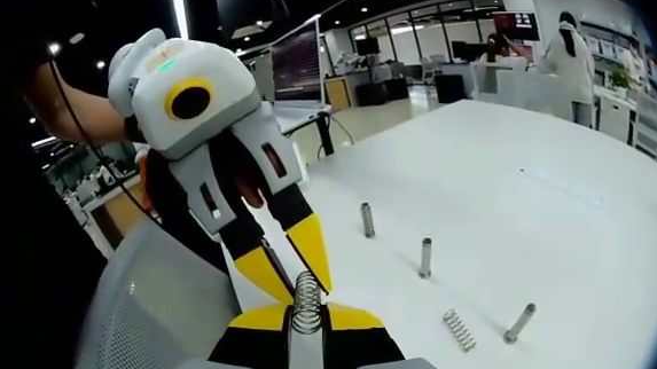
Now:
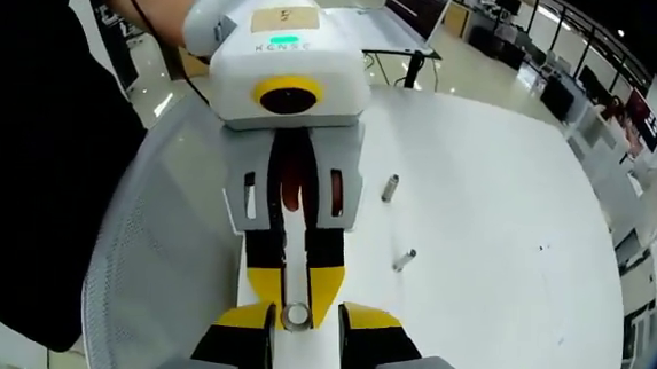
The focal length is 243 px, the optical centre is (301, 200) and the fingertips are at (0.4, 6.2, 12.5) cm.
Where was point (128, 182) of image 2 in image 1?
[100, 307]
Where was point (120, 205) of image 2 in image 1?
[96, 331]
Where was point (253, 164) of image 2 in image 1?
[202, 176]
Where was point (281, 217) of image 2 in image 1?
[248, 213]
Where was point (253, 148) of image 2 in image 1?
[197, 164]
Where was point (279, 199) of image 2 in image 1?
[239, 199]
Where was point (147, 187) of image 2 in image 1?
[122, 312]
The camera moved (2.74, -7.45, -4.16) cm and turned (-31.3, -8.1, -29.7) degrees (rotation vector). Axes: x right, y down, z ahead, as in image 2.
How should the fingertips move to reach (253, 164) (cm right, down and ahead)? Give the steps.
In image 1: (202, 176)
Lens distortion: small
Corrected for the turn = (202, 176) rotated by (31.3, 8.1, 29.7) degrees = (287, -26)
Disparity in y = -26 − 164 = -190 px
Pixels from centre = -26 − 200 = -226 px
Depth = (focal length × move down − pixels from centre × move ahead) / disparity = (243 × (-7.45) − (-226) × (-4.16)) / (-190) = (-1810.35 − 940.16) / (-190) = -2750.51 / (-190) = 14.5 cm
Right of the camera = (x − centre x) × depth / focal length = (253 − 301) × 14.5 / 243 = -2.9 cm
Down from the camera = (y − centre y) × depth / focal length = (164 − 200) × 14.5 / 243 = -2.1 cm
From the fingertips = (right, down, depth) − fingertips = (-2.9, -2.1, 14.5) − (0.4, 6.2, 12.5) = (-3.3, -8.3, 2.0) cm
Between the fingers? no
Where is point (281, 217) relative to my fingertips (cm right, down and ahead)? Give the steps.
In image 1: (248, 213)
Lens distortion: small
Corrected for the turn = (248, 213) rotated by (31.3, 8.1, 29.7) degrees = (315, 53)
Disparity in y = 53 − 217 = -164 px
Pixels from centre = 53 − 200 = -147 px
Depth = (focal length × move down − pixels from centre × move ahead) / disparity = (243 × (-7.45) − (-147) × (-4.16)) / (-164) = (-1810.35 − 611.52) / (-164) = -2421.87 / (-164) = 14.8 cm
Right of the camera = (x − centre x) × depth / focal length = (281 − 301) × 14.8 / 243 = -1.2 cm
Down from the camera = (y − centre y) × depth / focal length = (217 − 200) × 14.8 / 243 = 1.0 cm
From the fingertips = (right, down, depth) − fingertips = (-1.2, 1.0, 14.8) − (0.4, 6.2, 12.5) = (-1.6, -5.2, 2.3) cm
Between the fingers? no
